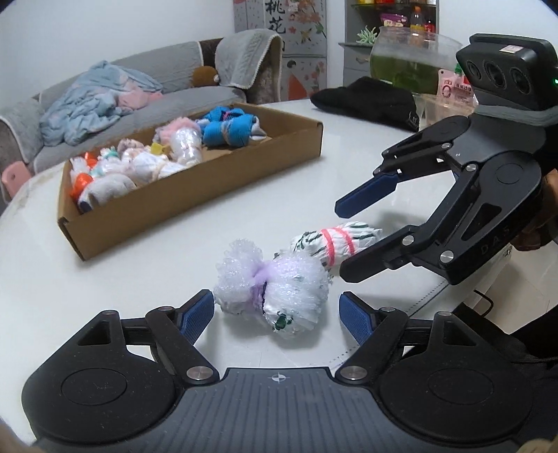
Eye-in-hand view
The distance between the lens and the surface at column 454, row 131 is 5.8 inches.
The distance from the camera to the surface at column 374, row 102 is 18.8 inches.
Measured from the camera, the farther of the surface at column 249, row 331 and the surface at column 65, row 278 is the surface at column 65, row 278.
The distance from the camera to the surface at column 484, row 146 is 4.6 inches.
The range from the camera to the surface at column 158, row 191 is 8.7 inches.
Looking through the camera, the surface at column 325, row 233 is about 6.8 inches away.
